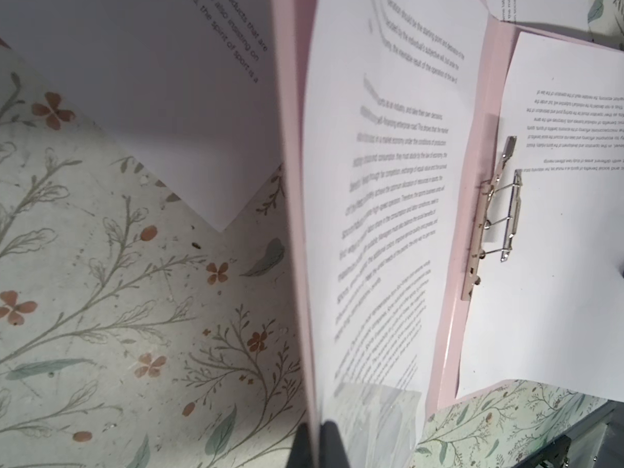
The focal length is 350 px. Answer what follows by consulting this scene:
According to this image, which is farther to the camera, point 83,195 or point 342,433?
point 83,195

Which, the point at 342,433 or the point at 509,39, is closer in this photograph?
the point at 342,433

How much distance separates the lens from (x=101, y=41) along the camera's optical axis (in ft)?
0.446

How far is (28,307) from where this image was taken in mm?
144

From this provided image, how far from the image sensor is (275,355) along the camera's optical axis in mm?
213

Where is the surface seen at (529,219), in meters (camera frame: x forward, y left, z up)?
(0.312, -0.197, 0.012)

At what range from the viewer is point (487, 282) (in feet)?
1.020

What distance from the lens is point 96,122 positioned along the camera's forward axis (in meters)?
0.141

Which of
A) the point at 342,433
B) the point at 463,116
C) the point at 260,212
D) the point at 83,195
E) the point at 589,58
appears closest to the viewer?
the point at 342,433

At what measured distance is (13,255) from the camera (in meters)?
0.137

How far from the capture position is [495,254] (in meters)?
0.305

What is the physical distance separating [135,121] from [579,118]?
351 millimetres

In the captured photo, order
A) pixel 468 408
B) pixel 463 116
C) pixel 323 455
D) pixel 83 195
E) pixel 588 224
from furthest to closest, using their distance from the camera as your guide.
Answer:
pixel 468 408 → pixel 588 224 → pixel 463 116 → pixel 83 195 → pixel 323 455

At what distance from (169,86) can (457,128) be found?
0.599 ft

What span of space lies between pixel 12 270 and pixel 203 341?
3.45 inches

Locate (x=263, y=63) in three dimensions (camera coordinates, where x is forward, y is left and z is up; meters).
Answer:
(0.169, 0.023, 0.076)

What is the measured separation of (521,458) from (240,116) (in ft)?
1.848

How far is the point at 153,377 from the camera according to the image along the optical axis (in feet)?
0.581

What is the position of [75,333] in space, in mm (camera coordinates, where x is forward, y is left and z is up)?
(154, 106, -42)

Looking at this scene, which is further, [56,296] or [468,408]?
[468,408]

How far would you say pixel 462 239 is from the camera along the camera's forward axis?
280 mm

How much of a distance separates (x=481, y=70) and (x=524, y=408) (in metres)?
0.398

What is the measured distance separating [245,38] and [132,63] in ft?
0.167
